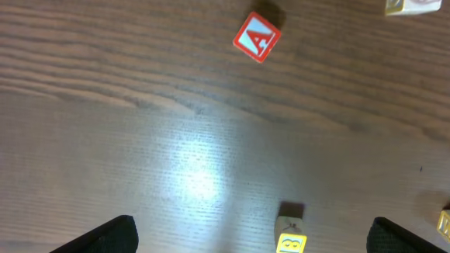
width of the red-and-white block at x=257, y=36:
3 cm
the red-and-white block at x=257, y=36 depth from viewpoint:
20 cm
